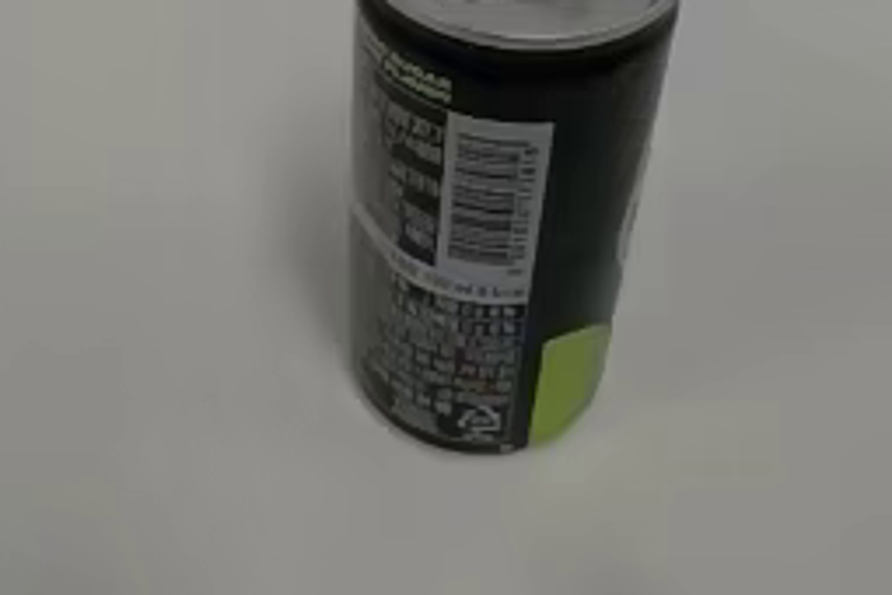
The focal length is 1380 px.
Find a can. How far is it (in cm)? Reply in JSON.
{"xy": [508, 64], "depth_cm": 20.3}
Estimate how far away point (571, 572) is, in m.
0.25
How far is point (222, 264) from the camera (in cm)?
30.2
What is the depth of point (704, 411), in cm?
28.1
